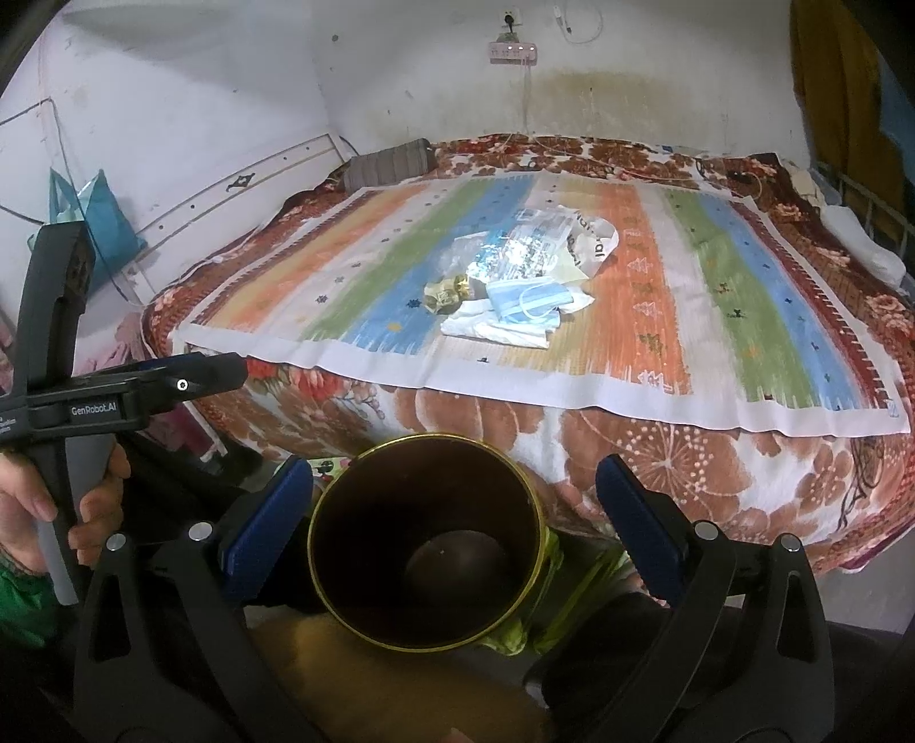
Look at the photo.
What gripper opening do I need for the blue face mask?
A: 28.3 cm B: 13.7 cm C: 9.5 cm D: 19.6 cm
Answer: C
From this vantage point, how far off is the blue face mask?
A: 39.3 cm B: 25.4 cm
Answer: A
